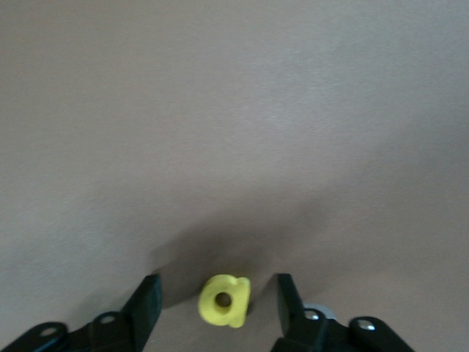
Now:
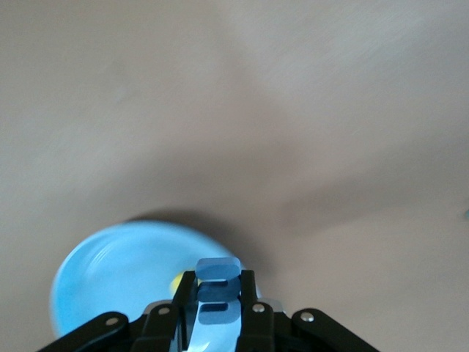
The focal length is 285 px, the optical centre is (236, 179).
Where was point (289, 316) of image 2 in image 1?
on the gripper
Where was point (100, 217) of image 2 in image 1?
out of view
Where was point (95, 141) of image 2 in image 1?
out of view
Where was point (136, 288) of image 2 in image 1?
out of view
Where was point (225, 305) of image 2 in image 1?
moved
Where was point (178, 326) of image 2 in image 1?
on the gripper
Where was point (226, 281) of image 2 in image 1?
moved
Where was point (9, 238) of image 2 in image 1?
out of view
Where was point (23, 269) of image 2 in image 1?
out of view
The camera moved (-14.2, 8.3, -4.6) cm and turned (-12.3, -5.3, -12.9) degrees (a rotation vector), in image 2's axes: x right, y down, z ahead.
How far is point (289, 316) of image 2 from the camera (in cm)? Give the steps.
In image 1: it moves with the camera, so can't triangulate
Depth ≈ 26.7 cm
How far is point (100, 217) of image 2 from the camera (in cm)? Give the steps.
In image 1: out of view, so can't triangulate
Depth ≈ 26.1 cm
